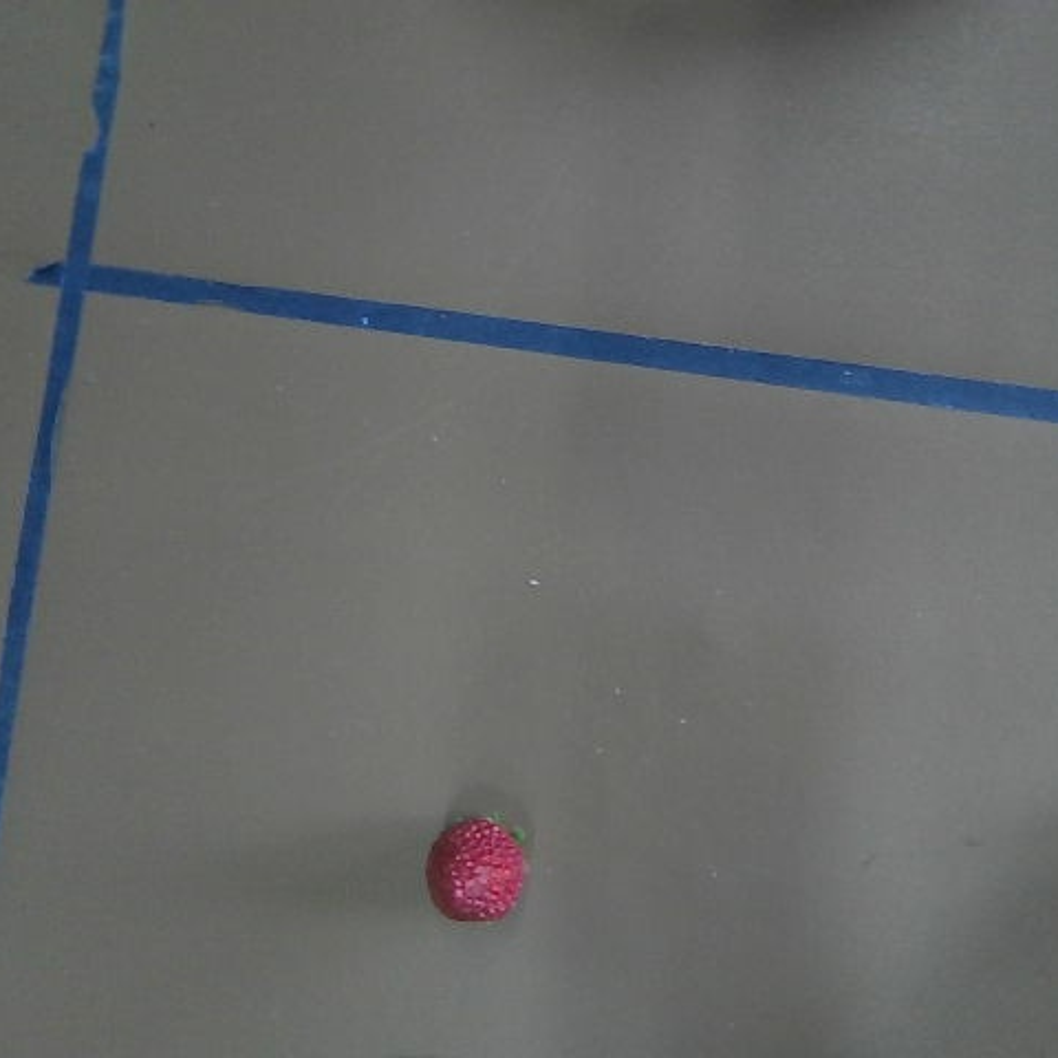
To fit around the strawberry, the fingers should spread 3 centimeters.
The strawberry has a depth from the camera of 31 centimeters.
